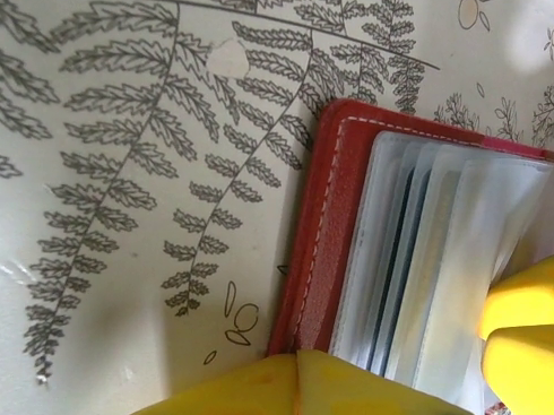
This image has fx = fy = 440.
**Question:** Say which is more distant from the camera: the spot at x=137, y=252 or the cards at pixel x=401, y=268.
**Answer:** Between the spot at x=137, y=252 and the cards at pixel x=401, y=268, the object deeper in the scene is the cards at pixel x=401, y=268.

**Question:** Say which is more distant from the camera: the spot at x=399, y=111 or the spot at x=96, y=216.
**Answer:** Between the spot at x=399, y=111 and the spot at x=96, y=216, the object deeper in the scene is the spot at x=399, y=111.

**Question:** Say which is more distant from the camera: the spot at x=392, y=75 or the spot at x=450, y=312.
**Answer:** Between the spot at x=392, y=75 and the spot at x=450, y=312, the object deeper in the scene is the spot at x=450, y=312.

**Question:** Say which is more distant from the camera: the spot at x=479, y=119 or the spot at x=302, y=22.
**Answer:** Between the spot at x=479, y=119 and the spot at x=302, y=22, the object deeper in the scene is the spot at x=479, y=119.

